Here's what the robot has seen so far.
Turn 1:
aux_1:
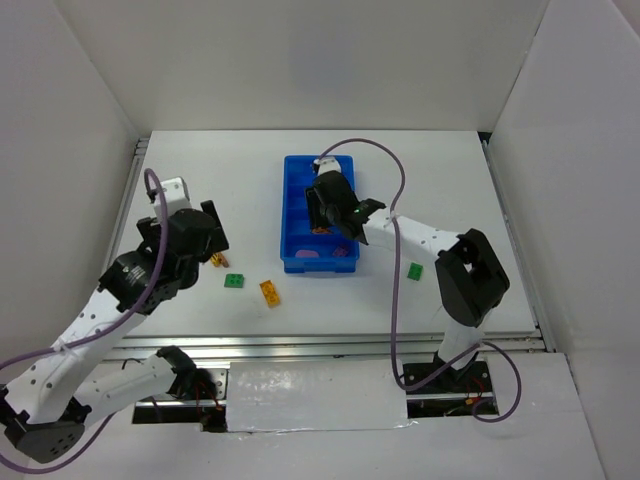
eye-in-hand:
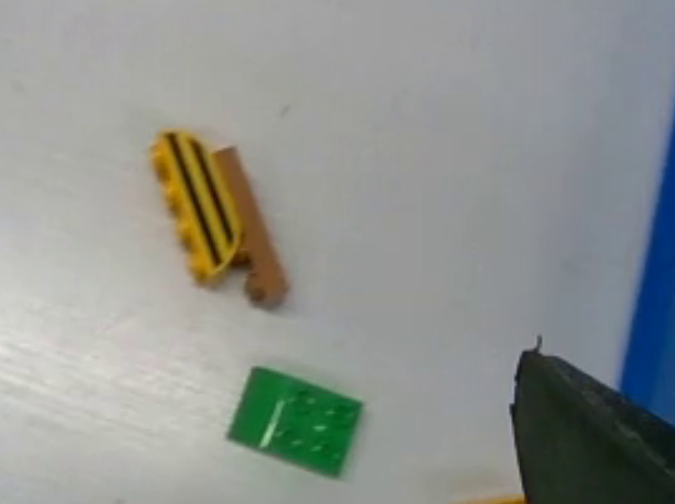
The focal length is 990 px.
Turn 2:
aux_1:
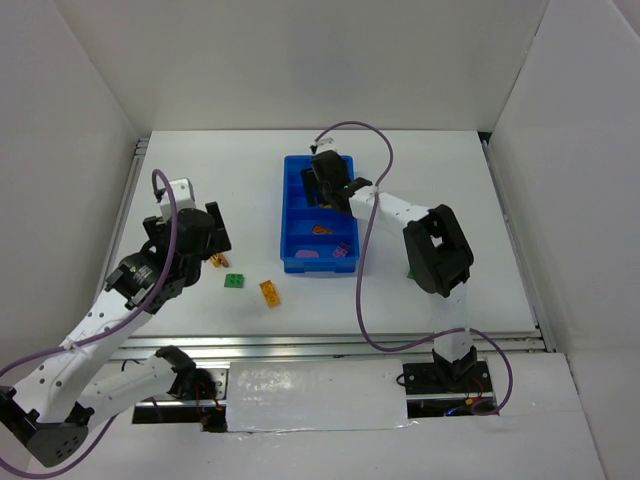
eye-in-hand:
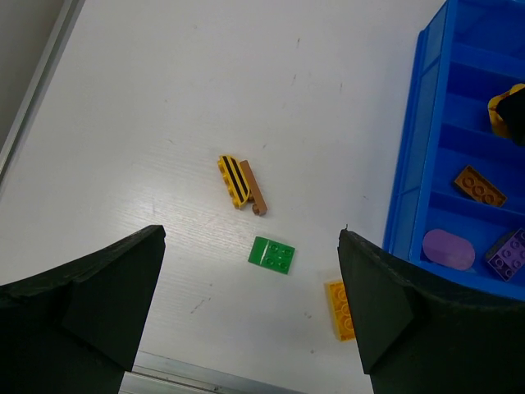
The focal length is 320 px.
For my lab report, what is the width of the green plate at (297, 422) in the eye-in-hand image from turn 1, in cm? The green plate at (297, 422) in the eye-in-hand image from turn 1 is approximately 3.2 cm in width.
